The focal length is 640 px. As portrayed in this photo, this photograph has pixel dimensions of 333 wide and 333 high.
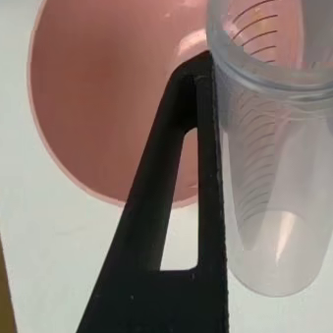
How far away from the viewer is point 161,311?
0.08 metres

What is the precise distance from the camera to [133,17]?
0.36 metres

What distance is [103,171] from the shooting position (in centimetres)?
33.2

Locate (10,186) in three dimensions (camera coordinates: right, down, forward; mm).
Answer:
(-101, 12, 436)

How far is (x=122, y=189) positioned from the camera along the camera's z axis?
32.2 cm

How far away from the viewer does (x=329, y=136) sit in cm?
11.5

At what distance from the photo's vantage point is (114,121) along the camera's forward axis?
1.193 ft

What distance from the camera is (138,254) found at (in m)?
0.09

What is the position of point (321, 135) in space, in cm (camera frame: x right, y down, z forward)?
(2.9, -0.6, 11.4)

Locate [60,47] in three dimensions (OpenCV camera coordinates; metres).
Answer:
(-0.056, -0.065, 0.347)

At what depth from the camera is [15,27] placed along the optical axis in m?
0.44

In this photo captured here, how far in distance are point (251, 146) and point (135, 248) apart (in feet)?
0.14

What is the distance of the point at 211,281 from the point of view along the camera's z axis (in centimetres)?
8.0
